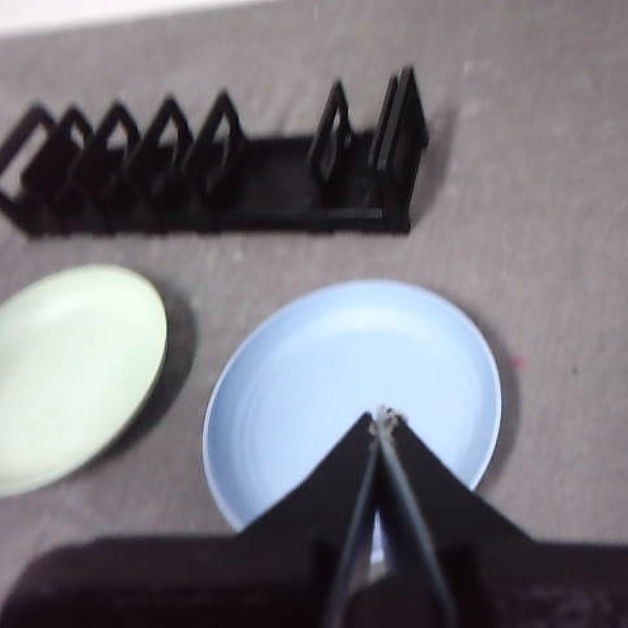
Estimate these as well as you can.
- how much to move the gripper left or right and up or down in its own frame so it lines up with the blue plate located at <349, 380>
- left by 2.5 centimetres, down by 12.6 centimetres
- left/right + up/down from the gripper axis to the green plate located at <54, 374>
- left by 27.1 centimetres, down by 15.2 centimetres
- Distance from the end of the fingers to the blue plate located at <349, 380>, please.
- approximately 29.2 centimetres
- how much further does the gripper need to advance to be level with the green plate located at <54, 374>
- approximately 32.1 centimetres
